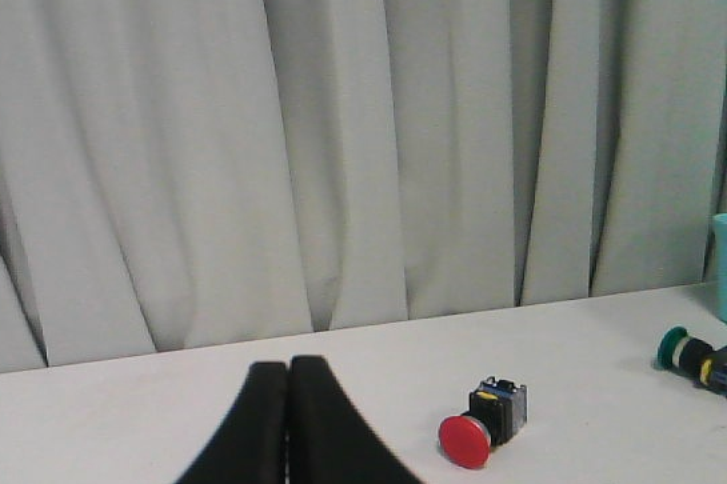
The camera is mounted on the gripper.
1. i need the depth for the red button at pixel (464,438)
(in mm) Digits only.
458
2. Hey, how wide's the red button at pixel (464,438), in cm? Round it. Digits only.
4
